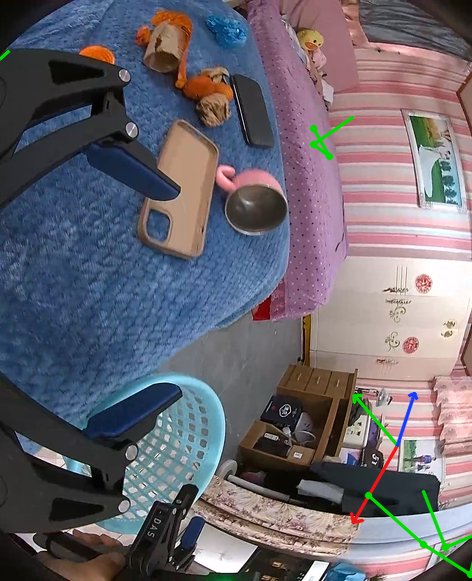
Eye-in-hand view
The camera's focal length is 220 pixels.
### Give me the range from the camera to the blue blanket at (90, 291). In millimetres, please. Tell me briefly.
Maybe 137 millimetres.

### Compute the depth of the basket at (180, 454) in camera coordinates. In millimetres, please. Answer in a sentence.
Its depth is about 297 millimetres.

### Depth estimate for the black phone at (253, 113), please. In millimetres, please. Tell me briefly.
299 millimetres, roughly.

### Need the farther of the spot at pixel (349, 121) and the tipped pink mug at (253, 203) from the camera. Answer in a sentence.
The farther one is the spot at pixel (349, 121).

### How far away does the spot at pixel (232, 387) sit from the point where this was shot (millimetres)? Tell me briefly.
1311 millimetres or so.

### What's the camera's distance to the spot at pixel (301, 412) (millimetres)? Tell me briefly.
1816 millimetres from the camera.

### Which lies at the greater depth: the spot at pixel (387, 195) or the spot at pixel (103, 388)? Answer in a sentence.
The spot at pixel (387, 195) is farther.

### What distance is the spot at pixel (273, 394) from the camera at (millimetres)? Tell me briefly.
Estimated at 1965 millimetres.

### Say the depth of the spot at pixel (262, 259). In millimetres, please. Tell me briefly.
Approximately 360 millimetres.

